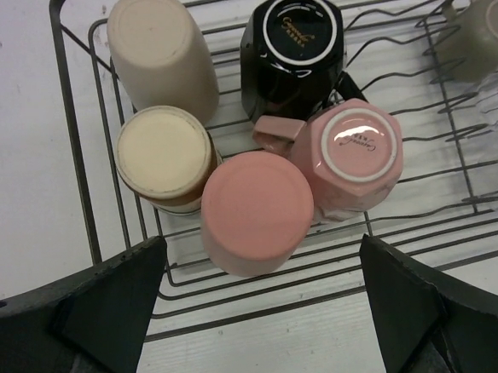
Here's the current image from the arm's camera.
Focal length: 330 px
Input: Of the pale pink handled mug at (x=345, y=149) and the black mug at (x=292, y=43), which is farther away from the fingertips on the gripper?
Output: black mug
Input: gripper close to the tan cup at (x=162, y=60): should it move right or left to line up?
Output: left
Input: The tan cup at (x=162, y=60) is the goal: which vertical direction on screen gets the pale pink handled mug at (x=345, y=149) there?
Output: up
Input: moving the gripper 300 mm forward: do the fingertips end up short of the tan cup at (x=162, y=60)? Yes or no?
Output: No
